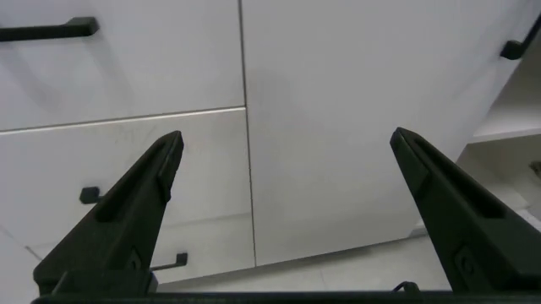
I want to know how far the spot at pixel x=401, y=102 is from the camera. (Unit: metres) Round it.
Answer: about 0.40 m
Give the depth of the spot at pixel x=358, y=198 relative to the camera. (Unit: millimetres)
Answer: about 540 mm
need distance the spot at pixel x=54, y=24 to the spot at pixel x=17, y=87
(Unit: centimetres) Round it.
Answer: about 9 cm
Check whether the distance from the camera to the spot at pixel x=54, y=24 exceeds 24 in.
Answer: no
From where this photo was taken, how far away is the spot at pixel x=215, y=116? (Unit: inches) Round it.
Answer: about 14 in
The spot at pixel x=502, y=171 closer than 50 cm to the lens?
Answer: no
